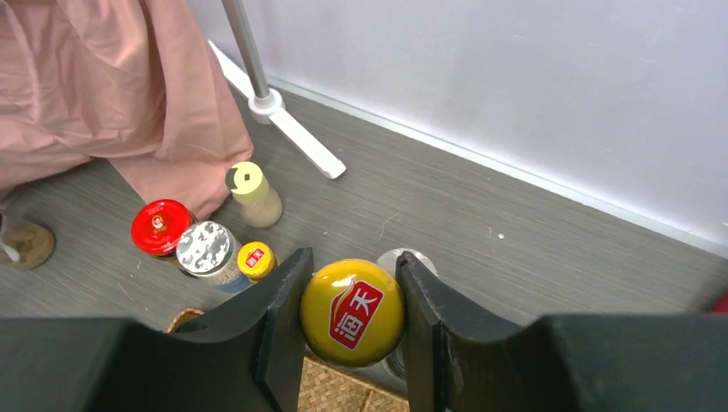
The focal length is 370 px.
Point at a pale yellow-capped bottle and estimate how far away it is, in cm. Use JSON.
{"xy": [250, 185], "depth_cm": 46.6}
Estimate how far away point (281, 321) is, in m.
0.090
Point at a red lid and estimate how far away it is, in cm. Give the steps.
Position in the image: (160, 227)
Edge pixels: (143, 252), (175, 200)
Apparent size = √((175 - 143)² + (252 - 200)²) = 61 px
True size ≈ 6.5 cm
Distance from the camera = focal length · true size / apparent size = 370 · 6.5 / 61 = 39.4 cm
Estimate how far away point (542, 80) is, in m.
0.458
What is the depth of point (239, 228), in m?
0.556
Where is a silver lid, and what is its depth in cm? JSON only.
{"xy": [206, 248], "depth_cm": 38.9}
